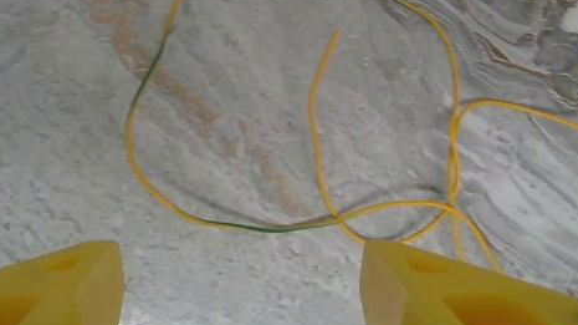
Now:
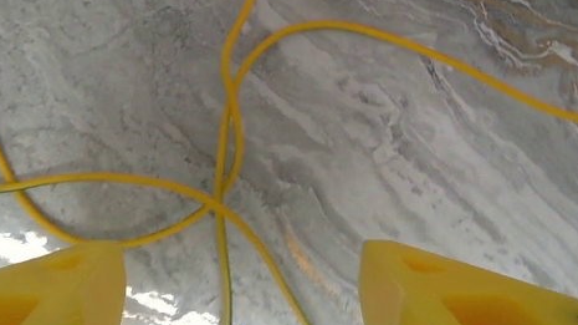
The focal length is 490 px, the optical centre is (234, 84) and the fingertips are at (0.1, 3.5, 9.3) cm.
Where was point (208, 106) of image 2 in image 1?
[427, 156]
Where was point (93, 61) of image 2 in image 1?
[368, 140]
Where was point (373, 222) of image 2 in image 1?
[514, 207]
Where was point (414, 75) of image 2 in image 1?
[522, 122]
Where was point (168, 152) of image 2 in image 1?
[410, 185]
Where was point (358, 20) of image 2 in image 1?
[491, 97]
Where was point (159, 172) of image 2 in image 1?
[408, 197]
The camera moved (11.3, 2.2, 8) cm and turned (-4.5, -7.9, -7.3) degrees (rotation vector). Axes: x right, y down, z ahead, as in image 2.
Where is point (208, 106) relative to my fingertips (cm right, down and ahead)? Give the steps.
Match in image 1: (427, 156)
Lens distortion: small
Corrected for the turn = (427, 156) rotated by (4.5, 7.9, 7.3) degrees = (498, 150)
Shift in x = 498 − 208 = 290 px
Pixels from centre = 498 − 234 = 264 px
Depth = (focal length × move right − pixels from centre × move ahead) ÷ shift = (490 × 11.3 − 264 × 8) ÷ 290 = (5537 − 2112) ÷ 290 = 3425 ÷ 290 = 11.8 cm
Right of the camera = (x − centre x) × depth ÷ focal length = (208 − 234) × 11.8 ÷ 490 = -0.6 cm
Down from the camera = (y − centre y) × depth ÷ focal length = (106 − 84) × 11.8 ÷ 490 = 0.5 cm
Offset = (right, down, depth) − fingertips = (-0.6, 0.5, 11.8) − (0.1, 3.5, 9.3) = (-0.7, -3.0, 2.5) cm
Between the fingers? no
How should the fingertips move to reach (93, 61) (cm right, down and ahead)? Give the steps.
Match in image 1: (368, 140)
Lens distortion: small
Corrected for the turn = (368, 140) rotated by (4.5, 7.9, 7.3) degrees = (436, 125)
Shift in x = 436 − 93 = 343 px
Pixels from centre = 436 − 234 = 202 px
Depth = (focal length × move right − pixels from centre × move ahead) ÷ shift = (490 × 11.3 − 202 × 8) ÷ 343 = (5537 − 1616) ÷ 343 = 3921 ÷ 343 = 11.4 cm
Right of the camera = (x − centre x) × depth ÷ focal length = (93 − 234) × 11.4 ÷ 490 = -3.3 cm
Down from the camera = (y − centre y) × depth ÷ focal length = (61 − 84) × 11.4 ÷ 490 = -0.5 cm
Offset = (right, down, depth) − fingertips = (-3.3, -0.5, 11.4) − (0.1, 3.5, 9.3) = (-3.4, -4.0, 2.1) cm
Between the fingers? no
